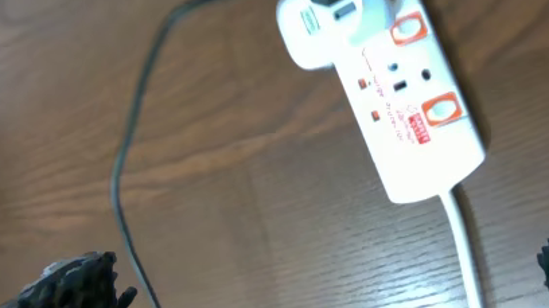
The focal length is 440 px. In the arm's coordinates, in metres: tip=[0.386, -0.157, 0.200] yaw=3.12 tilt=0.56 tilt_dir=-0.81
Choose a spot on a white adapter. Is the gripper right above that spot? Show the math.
White adapter: pixel (368, 35)
Where the gripper would land: (441, 160)
Offset right in the image ≈ -0.039 m
Offset up in the image ≈ 0.074 m
Image right, in the arm's axes = (cos(yaw), sin(yaw)) = (cos(3.12), sin(3.12)) = (-1.000, 0.022)
Image up, in the arm's axes = (-sin(yaw), cos(yaw)) = (-0.022, -1.000)
Move = offset right × image right + offset up × image up = -0.039 × (-1.000, 0.022) + 0.074 × (-0.022, -1.000) = (0.037, -0.075) m
New position = tip + move = (0.386, -0.157) + (0.037, -0.075) = (0.423, -0.232) m
Distance to move = √(0.037² + (-0.075)²) = 0.084 m
Lined up (within 0.02 m)? 0.084 ≥ 0.02, so no
